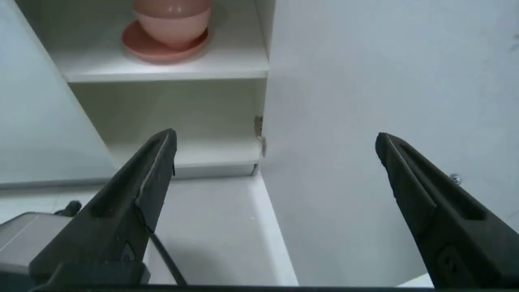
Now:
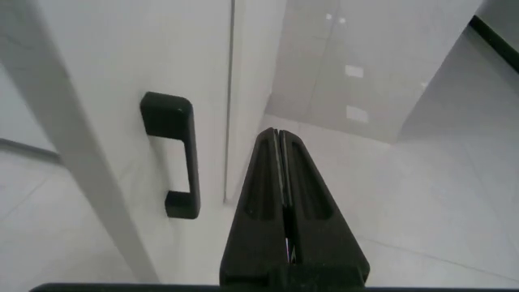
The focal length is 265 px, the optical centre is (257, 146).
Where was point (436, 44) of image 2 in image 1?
out of view
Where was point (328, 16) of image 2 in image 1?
out of view
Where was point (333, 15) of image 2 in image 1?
out of view
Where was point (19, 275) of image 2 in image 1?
out of view
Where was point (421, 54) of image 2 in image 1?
out of view
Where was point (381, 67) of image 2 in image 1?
out of view
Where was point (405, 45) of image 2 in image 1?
out of view
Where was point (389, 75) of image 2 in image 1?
out of view
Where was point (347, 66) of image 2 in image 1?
out of view
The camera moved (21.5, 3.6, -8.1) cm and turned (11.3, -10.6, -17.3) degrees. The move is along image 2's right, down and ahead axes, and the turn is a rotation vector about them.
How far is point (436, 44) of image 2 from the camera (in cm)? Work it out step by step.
Match in image 1: out of view, so can't triangulate
Estimated depth ≈ 91.8 cm
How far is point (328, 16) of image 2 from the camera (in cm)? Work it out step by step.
Match in image 1: out of view, so can't triangulate
Estimated depth ≈ 94.0 cm
